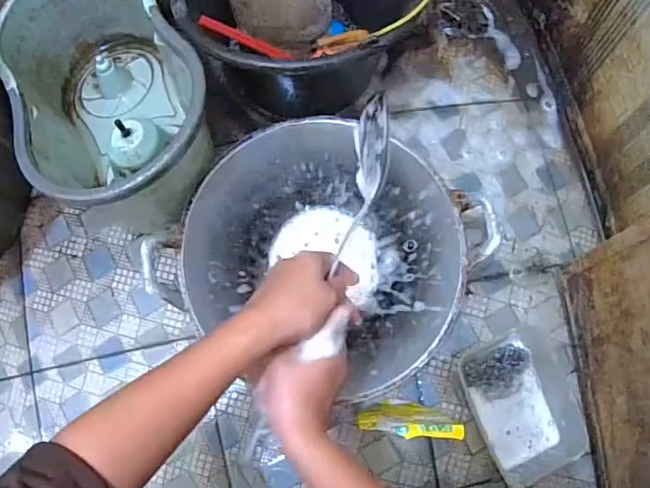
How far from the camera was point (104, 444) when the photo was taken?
0.298m

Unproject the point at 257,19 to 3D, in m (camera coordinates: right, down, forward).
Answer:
(-0.081, -0.279, 0.633)

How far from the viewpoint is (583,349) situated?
60.4 cm

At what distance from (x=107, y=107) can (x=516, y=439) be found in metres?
0.724

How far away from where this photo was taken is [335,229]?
2.267ft

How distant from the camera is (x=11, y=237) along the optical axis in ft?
2.300

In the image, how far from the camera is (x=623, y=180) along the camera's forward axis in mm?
630

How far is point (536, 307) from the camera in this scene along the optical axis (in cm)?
67.3

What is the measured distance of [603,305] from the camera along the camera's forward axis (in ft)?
1.778

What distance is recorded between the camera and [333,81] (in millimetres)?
713

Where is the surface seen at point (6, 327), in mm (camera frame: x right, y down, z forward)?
(-452, 99, 678)

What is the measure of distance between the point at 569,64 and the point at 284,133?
41.7 centimetres

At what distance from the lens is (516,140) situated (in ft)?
2.444

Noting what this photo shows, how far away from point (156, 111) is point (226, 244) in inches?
9.51

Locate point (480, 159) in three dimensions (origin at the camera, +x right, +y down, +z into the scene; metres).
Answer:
(0.211, -0.120, 0.731)
